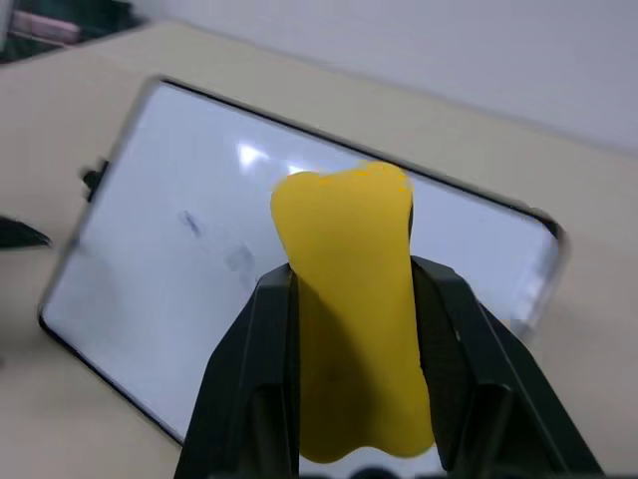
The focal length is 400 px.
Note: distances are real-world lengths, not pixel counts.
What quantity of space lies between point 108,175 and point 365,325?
251 mm

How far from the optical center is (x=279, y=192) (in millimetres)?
100

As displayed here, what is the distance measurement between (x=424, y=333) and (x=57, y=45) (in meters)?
1.042

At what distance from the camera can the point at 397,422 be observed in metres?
0.089

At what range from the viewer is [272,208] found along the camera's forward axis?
10.0cm

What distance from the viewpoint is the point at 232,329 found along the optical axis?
0.071 meters

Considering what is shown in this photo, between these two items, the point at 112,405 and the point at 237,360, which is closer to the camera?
the point at 237,360

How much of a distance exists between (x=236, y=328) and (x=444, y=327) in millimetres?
38

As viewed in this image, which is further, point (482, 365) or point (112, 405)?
point (112, 405)

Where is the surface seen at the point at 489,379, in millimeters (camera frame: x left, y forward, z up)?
(-28, 62, -22)

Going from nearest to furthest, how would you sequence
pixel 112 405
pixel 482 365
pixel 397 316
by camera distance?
pixel 482 365 → pixel 397 316 → pixel 112 405

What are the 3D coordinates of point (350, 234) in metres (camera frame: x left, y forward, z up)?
(-0.009, 0.093, 0.001)

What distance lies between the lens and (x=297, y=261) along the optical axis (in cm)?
9.3

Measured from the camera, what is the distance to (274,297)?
0.253 ft

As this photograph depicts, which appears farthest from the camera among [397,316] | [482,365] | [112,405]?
[112,405]

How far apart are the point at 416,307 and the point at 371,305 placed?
0.43 inches

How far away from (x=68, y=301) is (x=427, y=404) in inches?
10.83

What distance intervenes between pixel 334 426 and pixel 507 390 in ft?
0.145

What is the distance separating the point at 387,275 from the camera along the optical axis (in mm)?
90

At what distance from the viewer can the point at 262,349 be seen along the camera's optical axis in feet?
0.217

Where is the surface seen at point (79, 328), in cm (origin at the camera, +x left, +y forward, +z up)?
(16.2, 26.8, -6.2)

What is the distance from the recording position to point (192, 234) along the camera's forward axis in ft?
0.812
